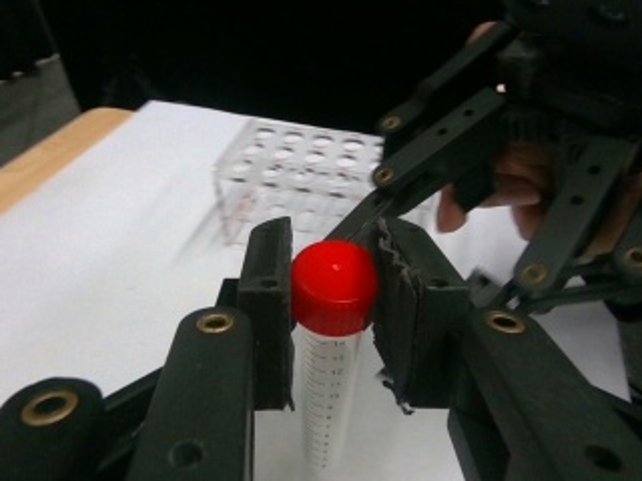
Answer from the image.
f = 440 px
The depth of the spot at x=466, y=427 is 7.2 centimetres.
From the spot at x=610, y=37 to the spot at x=466, y=427 it is 10.3 centimetres.
Taking the spot at x=245, y=333 as the reference, the spot at x=474, y=235 is farther away by 29.7 centimetres.
The range from the camera to the red cap near x=332, y=289 is 8.7 centimetres.
The distance from the camera to the spot at x=111, y=85 is 131.3 centimetres.
The camera sees the spot at x=53, y=341 at a depth of 27.9 centimetres.
Between the spot at x=610, y=37 and the spot at x=372, y=209, the more distant from the lens is the spot at x=372, y=209.
